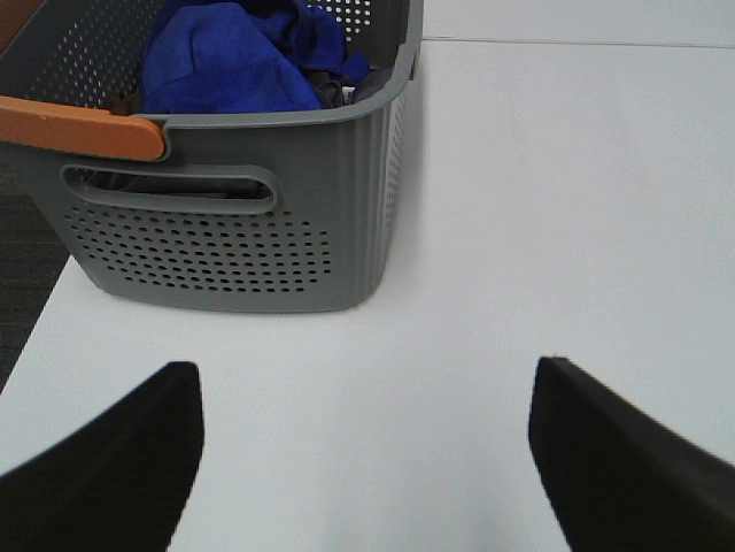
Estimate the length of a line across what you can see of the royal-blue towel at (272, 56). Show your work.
Physical span ~ 21.0 cm
Opposite edges: (144, 56), (363, 56)
Span in the image = 363 - 144 = 219 px
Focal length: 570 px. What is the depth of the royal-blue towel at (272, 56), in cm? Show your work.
Distance = focal length * physical span / span in the image = 570 * 21.0 / 219 = 54.7 cm
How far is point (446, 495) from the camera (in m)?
0.348
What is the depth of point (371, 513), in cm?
34.2
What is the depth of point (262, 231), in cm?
34.7
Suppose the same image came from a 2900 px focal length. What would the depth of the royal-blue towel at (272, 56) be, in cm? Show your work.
Distance = focal length * physical span / span in the image = 2900 * 21.0 / 219 = 278.1 cm
